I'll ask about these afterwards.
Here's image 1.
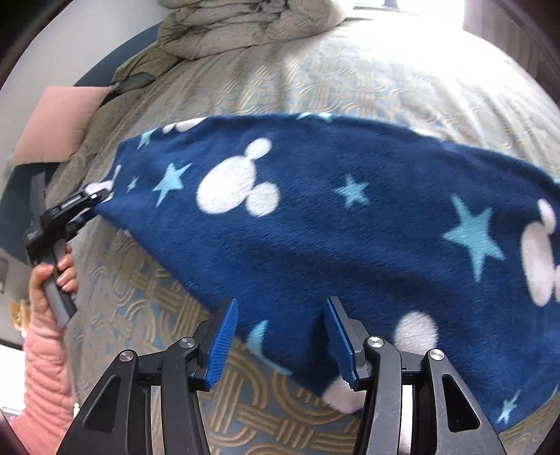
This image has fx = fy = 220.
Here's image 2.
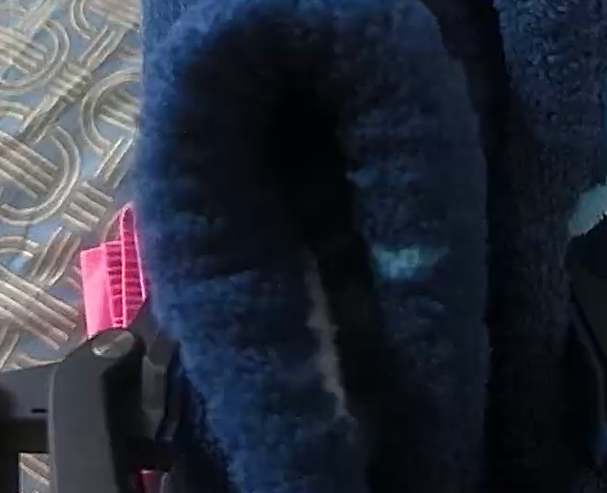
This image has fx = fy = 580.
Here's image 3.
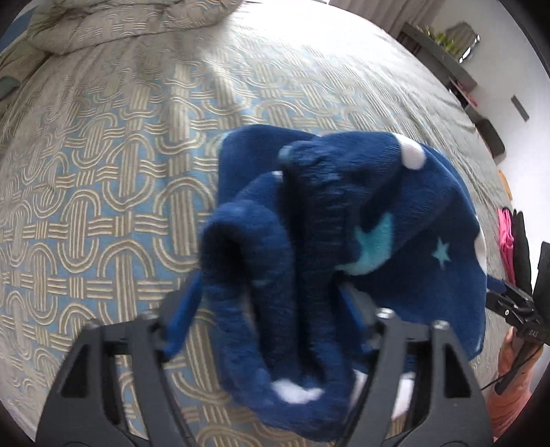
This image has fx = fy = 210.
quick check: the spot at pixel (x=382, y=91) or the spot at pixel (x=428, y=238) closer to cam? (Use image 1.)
the spot at pixel (x=428, y=238)

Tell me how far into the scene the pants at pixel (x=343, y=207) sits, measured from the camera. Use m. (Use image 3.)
0.09 meters

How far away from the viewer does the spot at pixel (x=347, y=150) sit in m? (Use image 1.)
0.16 meters

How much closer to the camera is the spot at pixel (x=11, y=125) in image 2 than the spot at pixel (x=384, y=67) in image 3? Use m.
0.10 meters

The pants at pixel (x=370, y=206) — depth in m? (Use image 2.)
0.07 meters

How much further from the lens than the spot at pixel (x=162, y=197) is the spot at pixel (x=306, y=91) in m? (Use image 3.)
0.09 meters

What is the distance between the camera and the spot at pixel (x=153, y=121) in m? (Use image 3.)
0.18 meters

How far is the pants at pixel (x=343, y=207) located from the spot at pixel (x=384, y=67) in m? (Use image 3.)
0.56 meters

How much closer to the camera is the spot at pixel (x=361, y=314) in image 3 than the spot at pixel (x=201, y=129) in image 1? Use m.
0.15 meters

